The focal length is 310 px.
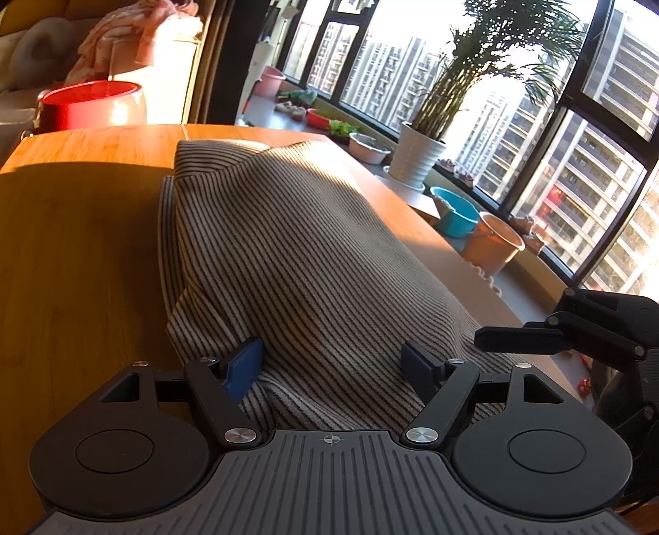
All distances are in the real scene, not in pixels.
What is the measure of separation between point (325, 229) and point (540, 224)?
6.445 feet

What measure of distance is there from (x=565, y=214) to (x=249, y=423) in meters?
2.057

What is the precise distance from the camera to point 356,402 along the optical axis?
0.444 feet

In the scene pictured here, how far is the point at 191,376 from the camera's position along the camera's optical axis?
0.087m

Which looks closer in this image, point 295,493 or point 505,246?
point 295,493

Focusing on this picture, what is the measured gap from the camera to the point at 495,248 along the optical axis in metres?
1.367

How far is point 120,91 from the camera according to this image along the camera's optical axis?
1.421 ft

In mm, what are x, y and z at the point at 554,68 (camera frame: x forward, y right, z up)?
(1154, 1347, 1224)

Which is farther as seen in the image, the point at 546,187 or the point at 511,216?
the point at 511,216

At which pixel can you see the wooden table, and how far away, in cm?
[78, 247], 17.2 cm

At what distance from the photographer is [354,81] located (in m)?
2.555

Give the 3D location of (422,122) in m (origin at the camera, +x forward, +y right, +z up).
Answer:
(1.724, 0.587, 0.943)

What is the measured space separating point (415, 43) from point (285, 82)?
176.1cm

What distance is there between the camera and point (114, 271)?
0.173 meters

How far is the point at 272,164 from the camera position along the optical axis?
226 millimetres

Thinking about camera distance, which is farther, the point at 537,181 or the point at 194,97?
the point at 537,181

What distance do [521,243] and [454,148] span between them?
0.938m

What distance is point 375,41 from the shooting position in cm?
223.0
